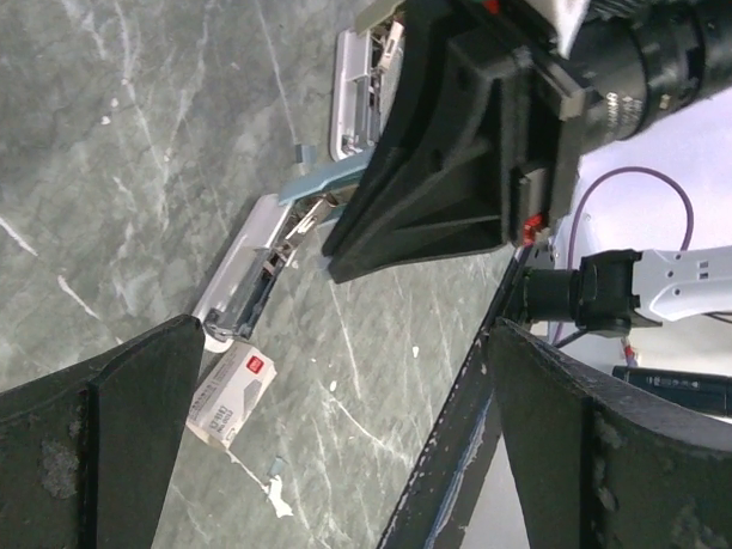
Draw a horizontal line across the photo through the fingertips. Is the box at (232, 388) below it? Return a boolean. True.
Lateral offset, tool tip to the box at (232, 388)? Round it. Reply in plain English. With respect to the gripper tips, the lateral displacement of the box at (232, 388) is 7 centimeters left.
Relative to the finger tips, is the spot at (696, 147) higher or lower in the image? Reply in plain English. The spot at (696, 147) is higher in the image.
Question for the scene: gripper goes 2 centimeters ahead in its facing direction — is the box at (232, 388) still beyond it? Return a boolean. true
